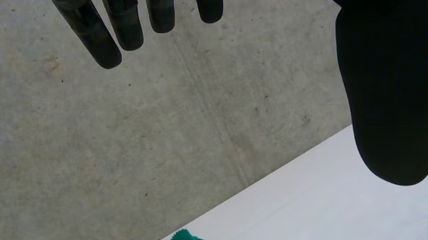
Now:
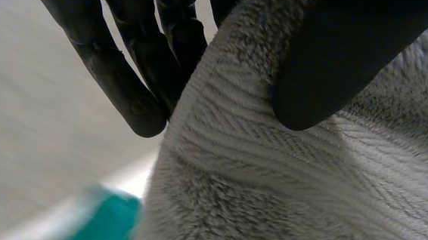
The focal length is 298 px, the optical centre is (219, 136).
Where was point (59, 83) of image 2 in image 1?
[125, 143]
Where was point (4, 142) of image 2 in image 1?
[79, 193]
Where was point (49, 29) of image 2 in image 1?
[120, 101]
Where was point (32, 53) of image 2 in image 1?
[106, 121]
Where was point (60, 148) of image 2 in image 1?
[123, 198]
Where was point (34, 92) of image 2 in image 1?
[105, 151]
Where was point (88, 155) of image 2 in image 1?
[145, 205]
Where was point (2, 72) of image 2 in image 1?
[83, 136]
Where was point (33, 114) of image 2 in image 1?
[104, 169]
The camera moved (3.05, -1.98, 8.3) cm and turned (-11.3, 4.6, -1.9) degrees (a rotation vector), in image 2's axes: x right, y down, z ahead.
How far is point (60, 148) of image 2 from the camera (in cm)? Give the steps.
Match in image 1: (123, 198)
Lens distortion: small
With the camera's turn undone = (123, 198) rotated by (11.3, -4.6, 1.9) degrees = (97, 136)
Parallax in x = 97 - 60 = 37 px
Pixels from centre = 97 - 219 = -122 px
Depth = (focal length · move right - pixels from centre · move ahead) / parallax = (298 · 3.05 - (-122) · 8.3) / 37 = (908.9 - (-1012.6)) / 37 = 1921.5 / 37 = 51.9 cm
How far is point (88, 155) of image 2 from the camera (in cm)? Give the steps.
Match in image 1: (145, 205)
Lens distortion: small
With the camera's turn undone = (145, 205) rotated by (11.3, -4.6, 1.9) degrees = (120, 143)
Parallax in x = 120 - 88 = 32 px
Pixels from centre = 120 - 219 = -99 px
Depth = (focal length · move right - pixels from centre · move ahead) / parallax = (298 · 3.05 - (-99) · 8.3) / 32 = (908.9 - (-821.7)) / 32 = 1730.6 / 32 = 54.1 cm
